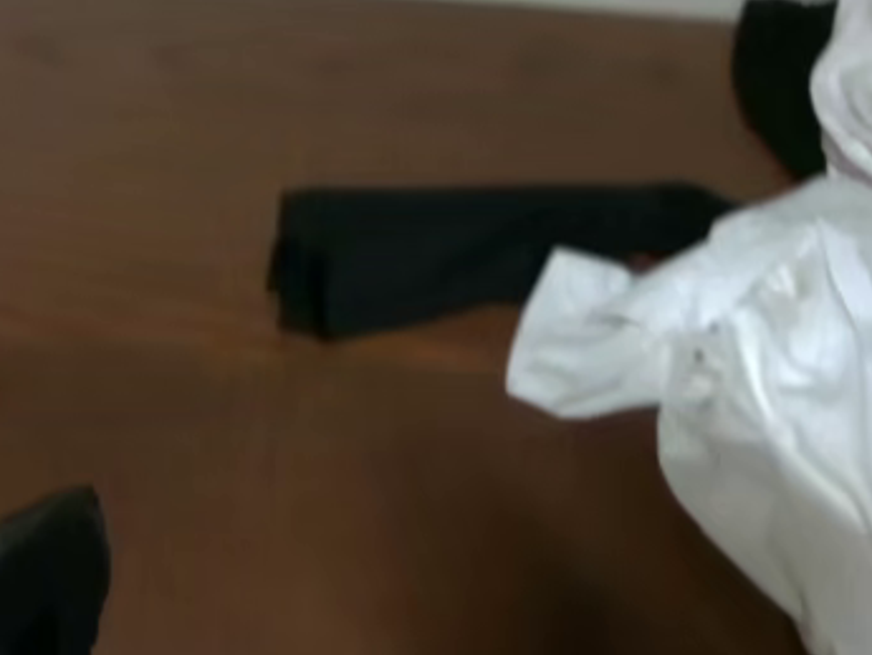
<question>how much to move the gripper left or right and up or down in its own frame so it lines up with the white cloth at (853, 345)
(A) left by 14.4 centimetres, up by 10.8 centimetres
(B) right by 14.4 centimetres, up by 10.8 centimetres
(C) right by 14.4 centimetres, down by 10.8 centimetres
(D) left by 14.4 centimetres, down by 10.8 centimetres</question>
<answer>C</answer>
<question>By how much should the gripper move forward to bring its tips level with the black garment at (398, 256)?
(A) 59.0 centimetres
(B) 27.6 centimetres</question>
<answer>B</answer>
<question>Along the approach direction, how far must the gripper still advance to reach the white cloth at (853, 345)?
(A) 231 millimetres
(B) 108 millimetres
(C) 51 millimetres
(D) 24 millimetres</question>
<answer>A</answer>
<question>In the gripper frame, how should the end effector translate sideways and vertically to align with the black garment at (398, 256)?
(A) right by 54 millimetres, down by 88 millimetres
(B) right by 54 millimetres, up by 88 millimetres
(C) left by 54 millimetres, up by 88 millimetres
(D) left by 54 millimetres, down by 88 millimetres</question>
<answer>D</answer>
